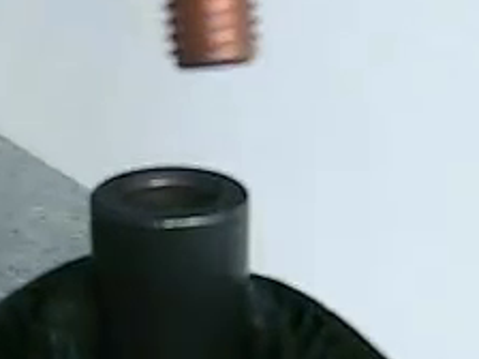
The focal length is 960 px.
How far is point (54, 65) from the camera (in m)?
0.598
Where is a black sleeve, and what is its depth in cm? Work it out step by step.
Location: (172, 319)
Edge pixels: (97, 334), (253, 329)
Span in the image = √((253 − 97)² + (334 − 329)²) = 156 px
Real span ≈ 1.9 cm
Depth = focal length × real span ÷ span in the image = 960 × 1.9 ÷ 156 = 11.7 cm
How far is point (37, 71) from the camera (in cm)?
60.5
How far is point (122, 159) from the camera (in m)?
0.572
